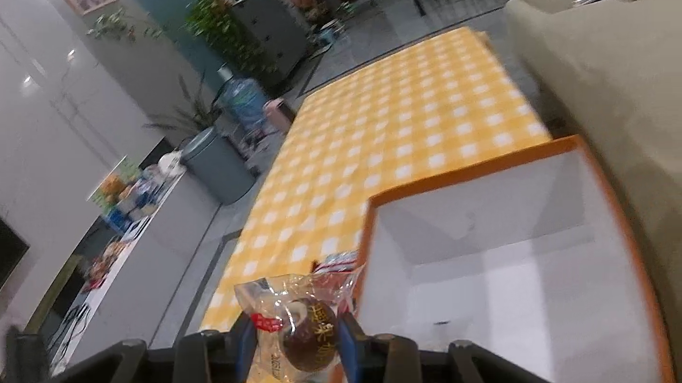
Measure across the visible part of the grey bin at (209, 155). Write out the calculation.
Actual size: about 25.6 cm
Opposite edges: (202, 182), (235, 150)
Size in pixels = sqrt((235 - 202)^2 + (182 - 150)^2) = 46 px
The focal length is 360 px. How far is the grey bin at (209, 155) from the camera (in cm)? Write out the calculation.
Distance from the camera = focal length * actual size / size in pixels = 360 * 25.6 / 46 = 200.3 cm
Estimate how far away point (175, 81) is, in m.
2.348
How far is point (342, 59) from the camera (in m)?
2.982
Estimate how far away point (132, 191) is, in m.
1.758
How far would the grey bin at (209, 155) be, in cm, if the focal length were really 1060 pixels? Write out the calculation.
Distance from the camera = focal length * actual size / size in pixels = 1060 * 25.6 / 46 = 589.9 cm
